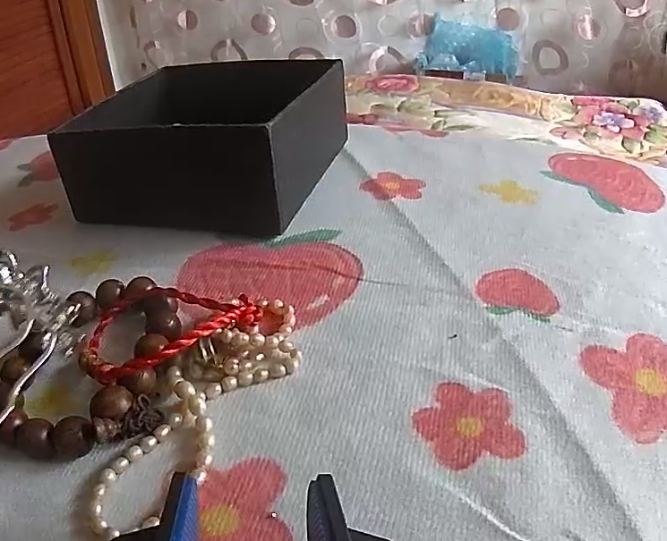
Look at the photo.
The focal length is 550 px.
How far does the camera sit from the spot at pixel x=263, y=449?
Around 15.9 centimeters.
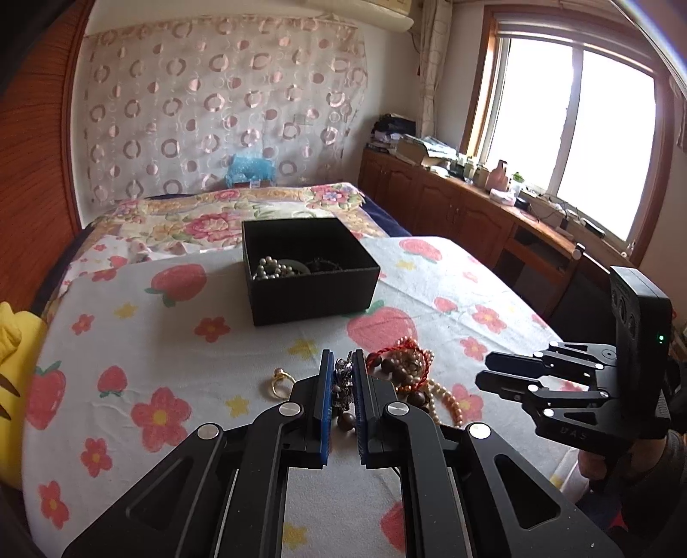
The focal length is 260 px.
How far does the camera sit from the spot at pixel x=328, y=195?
Around 138.6 centimeters.
